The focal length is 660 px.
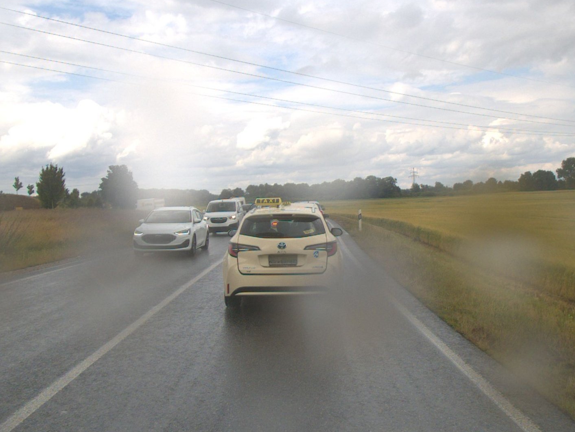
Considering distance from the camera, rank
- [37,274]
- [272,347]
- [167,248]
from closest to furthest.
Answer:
[272,347], [37,274], [167,248]

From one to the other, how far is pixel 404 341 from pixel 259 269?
2.31 meters

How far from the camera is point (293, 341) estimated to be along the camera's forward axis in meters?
7.70

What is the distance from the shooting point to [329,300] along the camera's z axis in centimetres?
967

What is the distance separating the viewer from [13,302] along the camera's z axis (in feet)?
34.9

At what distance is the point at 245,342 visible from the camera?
8825 millimetres

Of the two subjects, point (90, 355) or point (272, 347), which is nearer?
point (90, 355)

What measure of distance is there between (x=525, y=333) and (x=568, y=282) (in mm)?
8020

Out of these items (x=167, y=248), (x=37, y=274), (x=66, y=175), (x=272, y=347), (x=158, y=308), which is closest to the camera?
(x=272, y=347)

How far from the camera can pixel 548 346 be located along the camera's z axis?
708 cm

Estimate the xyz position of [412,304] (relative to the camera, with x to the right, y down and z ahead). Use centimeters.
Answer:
(191, 129, 1004)

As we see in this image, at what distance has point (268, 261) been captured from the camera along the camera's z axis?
876 cm

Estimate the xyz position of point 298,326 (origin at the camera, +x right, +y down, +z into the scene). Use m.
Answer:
(0.14, 1.33, 8.37)

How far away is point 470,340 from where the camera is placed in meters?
7.36

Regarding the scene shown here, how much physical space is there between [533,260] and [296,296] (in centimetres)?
1062

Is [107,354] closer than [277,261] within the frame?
Yes

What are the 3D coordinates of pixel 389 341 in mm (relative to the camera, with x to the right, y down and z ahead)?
(1149, 1343, 7429)

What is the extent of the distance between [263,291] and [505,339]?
10.4ft

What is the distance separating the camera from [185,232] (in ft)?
65.4

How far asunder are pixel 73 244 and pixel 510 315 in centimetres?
2097

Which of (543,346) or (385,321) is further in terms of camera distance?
(385,321)

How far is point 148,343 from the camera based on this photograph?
288 inches

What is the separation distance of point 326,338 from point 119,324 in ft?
8.90
